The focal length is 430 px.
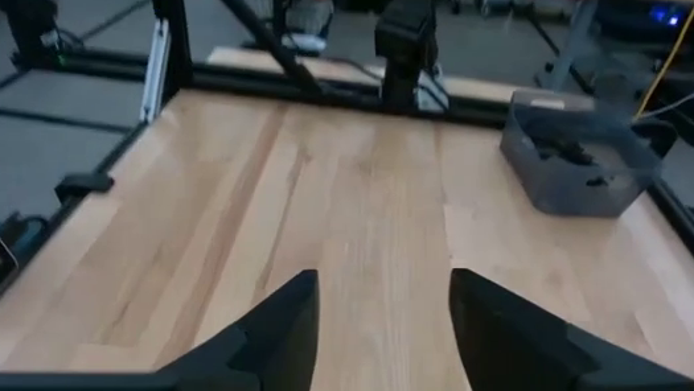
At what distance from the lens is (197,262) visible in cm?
42.0

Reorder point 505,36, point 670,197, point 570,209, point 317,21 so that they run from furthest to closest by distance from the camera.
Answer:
point 505,36 > point 317,21 > point 670,197 > point 570,209

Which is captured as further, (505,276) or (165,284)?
(505,276)

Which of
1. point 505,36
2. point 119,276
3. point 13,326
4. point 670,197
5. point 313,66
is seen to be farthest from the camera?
point 505,36

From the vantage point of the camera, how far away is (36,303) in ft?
1.198

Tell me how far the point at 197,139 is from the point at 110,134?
5.198 ft

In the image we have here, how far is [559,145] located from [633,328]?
0.915 ft

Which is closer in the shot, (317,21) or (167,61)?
(167,61)

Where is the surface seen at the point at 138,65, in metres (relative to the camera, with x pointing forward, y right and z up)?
(0.699, -0.341, 0.212)

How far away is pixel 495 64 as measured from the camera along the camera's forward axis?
2995mm

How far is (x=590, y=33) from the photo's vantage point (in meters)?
2.709

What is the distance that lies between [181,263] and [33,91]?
7.460 feet

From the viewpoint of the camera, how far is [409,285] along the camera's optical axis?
42.6 cm

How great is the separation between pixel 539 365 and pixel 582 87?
329.6 centimetres

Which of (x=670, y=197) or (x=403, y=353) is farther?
(x=670, y=197)

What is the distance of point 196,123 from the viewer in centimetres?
61.6

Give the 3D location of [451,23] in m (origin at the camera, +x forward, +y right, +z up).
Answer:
(3.581, 0.857, 1.415)

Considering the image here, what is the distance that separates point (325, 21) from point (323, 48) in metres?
0.380

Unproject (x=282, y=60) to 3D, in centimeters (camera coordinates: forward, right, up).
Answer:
(65.5, -9.8, 20.5)

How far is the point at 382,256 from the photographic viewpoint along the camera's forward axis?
45.3 centimetres

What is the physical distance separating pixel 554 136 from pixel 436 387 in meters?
0.442

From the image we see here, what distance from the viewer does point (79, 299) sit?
37.3 cm

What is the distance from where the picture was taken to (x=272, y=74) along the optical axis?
2.365 feet
